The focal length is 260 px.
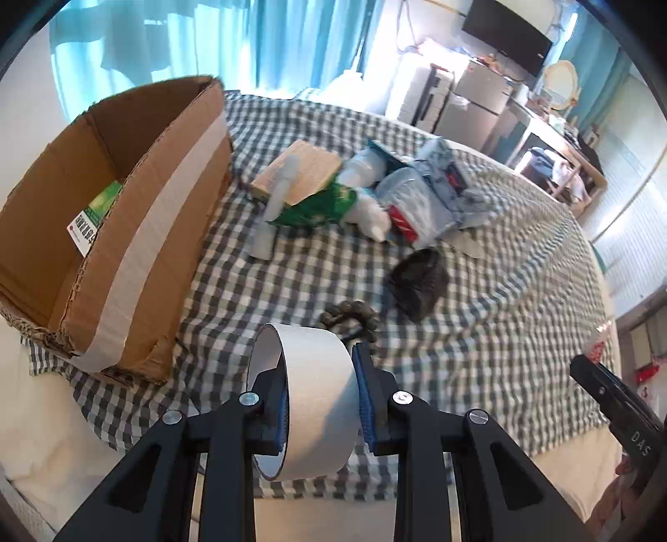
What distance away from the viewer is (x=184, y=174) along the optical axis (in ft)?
0.539

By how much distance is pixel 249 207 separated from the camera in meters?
0.289

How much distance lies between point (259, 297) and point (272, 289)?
15 millimetres

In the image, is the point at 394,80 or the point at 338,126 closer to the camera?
the point at 338,126

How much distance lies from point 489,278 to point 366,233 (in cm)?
18.4

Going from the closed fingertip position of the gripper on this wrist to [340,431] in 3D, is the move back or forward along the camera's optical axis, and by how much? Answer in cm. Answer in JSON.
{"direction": "back", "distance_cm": 4.3}

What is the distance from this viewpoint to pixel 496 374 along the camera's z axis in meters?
0.237

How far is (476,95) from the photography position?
3.492 ft

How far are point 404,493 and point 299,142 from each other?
35.8 centimetres

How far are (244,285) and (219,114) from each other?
0.591 ft

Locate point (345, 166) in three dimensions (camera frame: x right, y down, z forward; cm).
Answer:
(2.7, -15.0, 29.9)

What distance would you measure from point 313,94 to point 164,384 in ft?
5.817

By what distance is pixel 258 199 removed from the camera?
29.2 cm

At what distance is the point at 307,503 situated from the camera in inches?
6.46

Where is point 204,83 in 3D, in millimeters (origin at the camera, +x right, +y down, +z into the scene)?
(-122, -206, 179)

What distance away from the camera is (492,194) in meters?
0.342

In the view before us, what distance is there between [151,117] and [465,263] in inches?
17.15

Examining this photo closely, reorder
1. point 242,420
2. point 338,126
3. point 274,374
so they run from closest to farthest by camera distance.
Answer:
1. point 242,420
2. point 274,374
3. point 338,126

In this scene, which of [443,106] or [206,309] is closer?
[206,309]

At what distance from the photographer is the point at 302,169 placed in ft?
0.945

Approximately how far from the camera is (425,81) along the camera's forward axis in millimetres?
1083

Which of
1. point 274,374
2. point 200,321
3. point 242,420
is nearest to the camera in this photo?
point 242,420

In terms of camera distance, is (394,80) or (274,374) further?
(394,80)

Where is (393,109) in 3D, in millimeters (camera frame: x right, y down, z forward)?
(479, -1220, 1424)

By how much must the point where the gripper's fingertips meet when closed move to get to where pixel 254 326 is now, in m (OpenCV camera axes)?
(-0.062, 0.002, 0.094)

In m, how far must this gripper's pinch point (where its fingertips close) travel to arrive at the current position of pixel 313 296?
0.126

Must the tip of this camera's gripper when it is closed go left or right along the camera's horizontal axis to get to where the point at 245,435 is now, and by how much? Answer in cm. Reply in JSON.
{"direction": "left", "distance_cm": 2.3}
